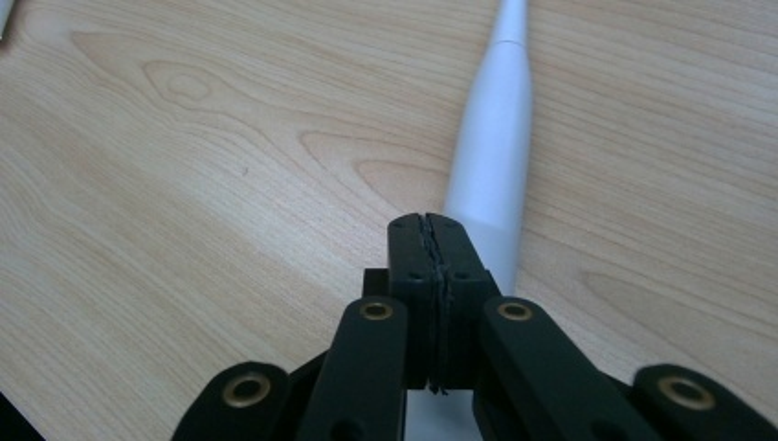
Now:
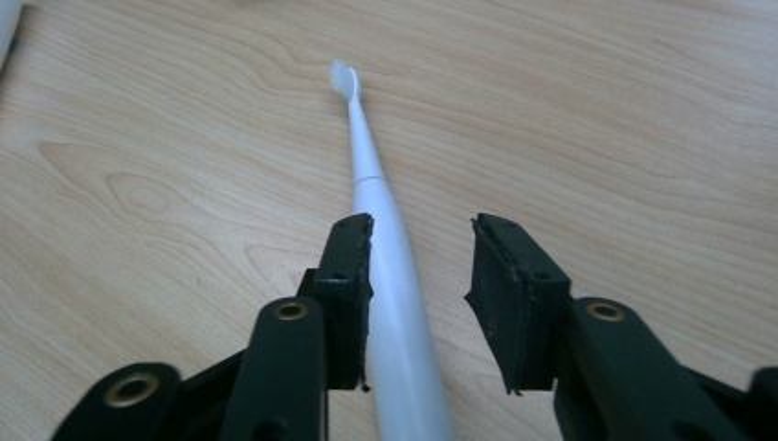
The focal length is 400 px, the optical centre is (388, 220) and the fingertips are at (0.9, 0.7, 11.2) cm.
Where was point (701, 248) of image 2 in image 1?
out of view
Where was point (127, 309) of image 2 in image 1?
[168, 199]
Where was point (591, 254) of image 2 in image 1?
[725, 138]
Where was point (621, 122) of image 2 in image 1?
out of view
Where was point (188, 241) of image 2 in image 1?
[233, 129]
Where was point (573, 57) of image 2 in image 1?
out of view
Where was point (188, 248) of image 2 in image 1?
[233, 136]
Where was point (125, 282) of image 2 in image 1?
[165, 171]
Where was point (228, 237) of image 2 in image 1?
[279, 124]
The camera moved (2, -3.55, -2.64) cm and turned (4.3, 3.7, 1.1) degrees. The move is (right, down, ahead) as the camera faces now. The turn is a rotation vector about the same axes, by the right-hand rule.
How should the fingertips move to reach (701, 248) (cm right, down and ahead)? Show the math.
Same point in image 1: out of view, so can't triangulate
Estimated depth ≈ 17.4 cm
Right of the camera ≈ 13.8 cm
Down from the camera ≈ 1.3 cm
From the fingertips = (right, down, depth) − fingertips = (13.8, 1.3, 17.4) − (0.9, 0.7, 11.2) = (12.9, 0.6, 6.2) cm
Between the fingers? no
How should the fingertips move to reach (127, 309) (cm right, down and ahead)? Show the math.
Same point in image 1: (168, 199)
Lens distortion: small
With the camera's turn undone = (168, 199) rotated by (-4.3, -3.7, -1.1) degrees = (133, 233)
Shift in y = 233 − 309 = -76 px
Pixels from centre = 233 − 220 = 13 px
Depth = (focal length × move down − pixels from centre × move ahead) ÷ shift = (400 × (-3.55) − 13 × (-2.64)) ÷ (-76) = (-1420 − (-34.32)) ÷ (-76) = -1385.68 ÷ (-76) = 18.2 cm
Right of the camera = (x − centre x) × depth ÷ focal length = (127 − 388) × 18.2 ÷ 400 = -11.9 cm
Down from the camera = (y − centre y) × depth ÷ focal length = (309 − 220) × 18.2 ÷ 400 = 4.0 cm
From the fingertips = (right, down, depth) − fingertips = (-11.9, 4.0, 18.2) − (0.9, 0.7, 11.2) = (-12.8, 3.3, 7.0) cm
Between the fingers? no
